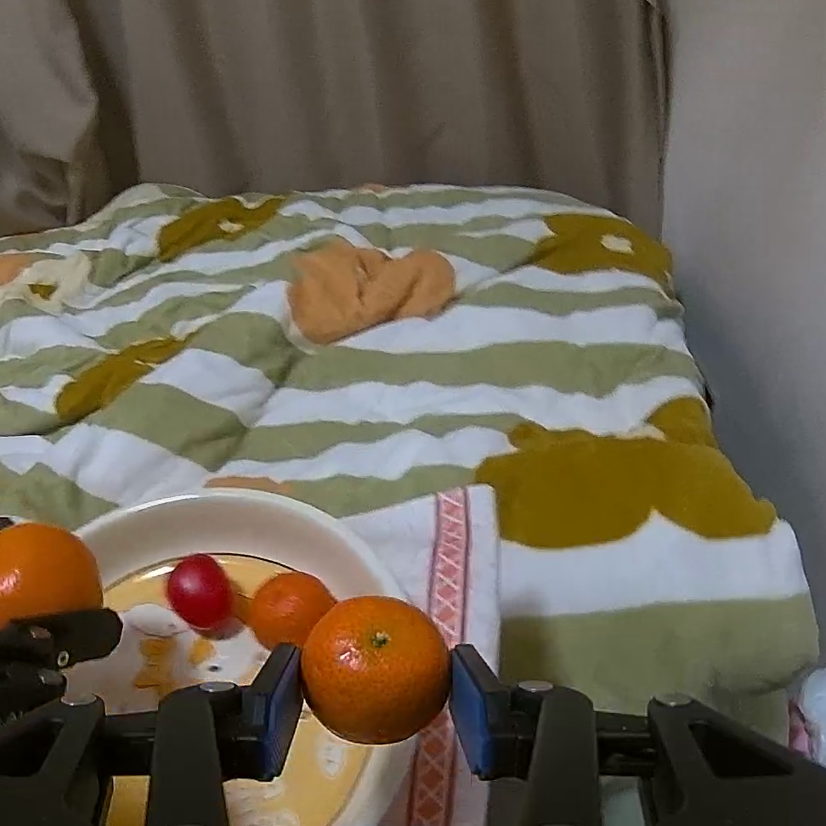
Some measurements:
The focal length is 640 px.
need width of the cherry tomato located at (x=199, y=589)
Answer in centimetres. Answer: A grasp on the cherry tomato located at (x=199, y=589) requires a jaw opening of about 3cm.
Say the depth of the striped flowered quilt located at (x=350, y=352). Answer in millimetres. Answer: From the viewpoint of this photo, the striped flowered quilt located at (x=350, y=352) is 756mm away.
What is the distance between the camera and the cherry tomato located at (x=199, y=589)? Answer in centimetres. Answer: Relative to the camera, the cherry tomato located at (x=199, y=589) sits at a depth of 27cm.
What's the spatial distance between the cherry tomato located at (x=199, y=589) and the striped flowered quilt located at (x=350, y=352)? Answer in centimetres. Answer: The cherry tomato located at (x=199, y=589) and the striped flowered quilt located at (x=350, y=352) are 54cm apart.
